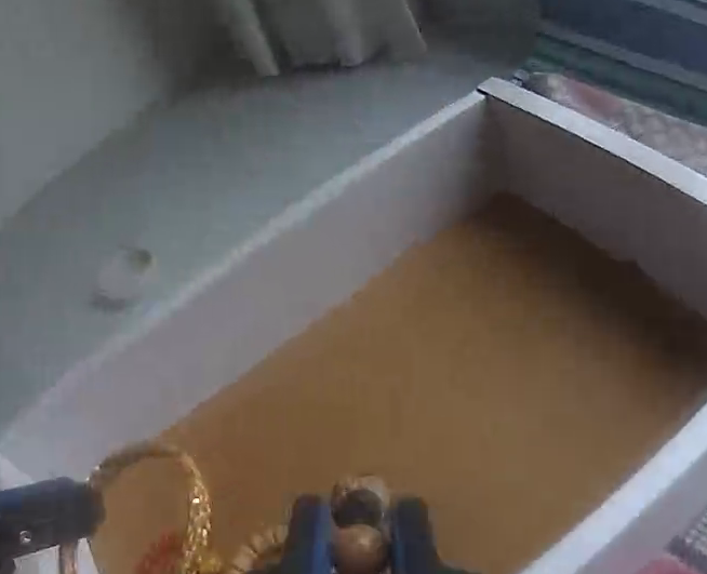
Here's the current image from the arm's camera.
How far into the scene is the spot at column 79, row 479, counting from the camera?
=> 464 mm
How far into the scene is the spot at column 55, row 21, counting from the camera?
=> 850 mm
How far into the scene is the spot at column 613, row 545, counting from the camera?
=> 247 mm
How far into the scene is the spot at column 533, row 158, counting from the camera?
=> 481 mm
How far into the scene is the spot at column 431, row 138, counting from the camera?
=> 475 mm
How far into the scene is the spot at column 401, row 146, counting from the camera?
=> 469 mm
